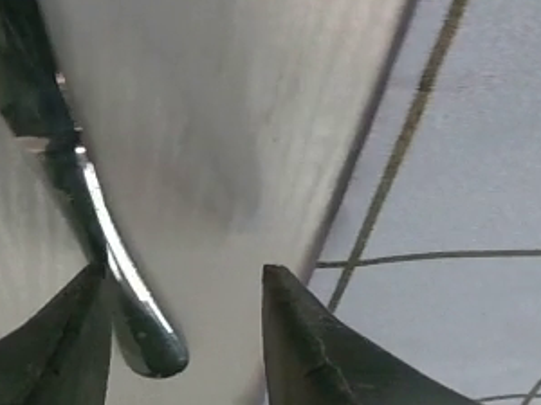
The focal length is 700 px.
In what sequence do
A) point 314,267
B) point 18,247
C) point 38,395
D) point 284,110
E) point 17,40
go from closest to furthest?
1. point 38,395
2. point 17,40
3. point 284,110
4. point 18,247
5. point 314,267

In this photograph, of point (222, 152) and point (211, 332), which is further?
point (211, 332)

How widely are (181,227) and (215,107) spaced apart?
3.6 cm

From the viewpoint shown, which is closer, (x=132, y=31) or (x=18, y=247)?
(x=132, y=31)

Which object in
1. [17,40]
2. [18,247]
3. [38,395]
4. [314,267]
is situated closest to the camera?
[38,395]

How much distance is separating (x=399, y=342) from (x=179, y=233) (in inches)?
3.37

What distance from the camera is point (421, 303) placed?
19.0cm

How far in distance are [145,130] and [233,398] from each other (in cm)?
12.4

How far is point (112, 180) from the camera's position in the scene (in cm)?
13.6

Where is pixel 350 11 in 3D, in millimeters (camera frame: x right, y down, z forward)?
(12, -30, 112)

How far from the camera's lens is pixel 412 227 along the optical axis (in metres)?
0.162

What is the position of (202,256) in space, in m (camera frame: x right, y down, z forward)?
(-0.016, 0.012, 0.160)

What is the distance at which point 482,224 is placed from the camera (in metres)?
0.164

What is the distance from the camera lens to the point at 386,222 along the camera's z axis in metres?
0.158

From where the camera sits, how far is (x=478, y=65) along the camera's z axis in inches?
4.94

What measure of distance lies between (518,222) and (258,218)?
0.060m

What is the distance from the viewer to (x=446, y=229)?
16.4 centimetres

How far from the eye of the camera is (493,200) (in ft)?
0.517

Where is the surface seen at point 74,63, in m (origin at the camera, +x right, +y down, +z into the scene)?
(-0.032, -0.023, 0.112)

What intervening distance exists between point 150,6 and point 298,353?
5.6 centimetres

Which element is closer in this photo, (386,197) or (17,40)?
(17,40)

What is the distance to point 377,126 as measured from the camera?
134 mm
